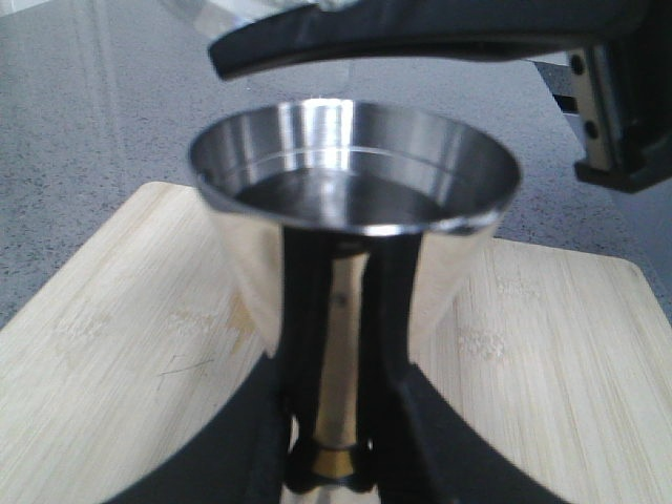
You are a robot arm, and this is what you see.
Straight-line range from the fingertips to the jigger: 0.048m.
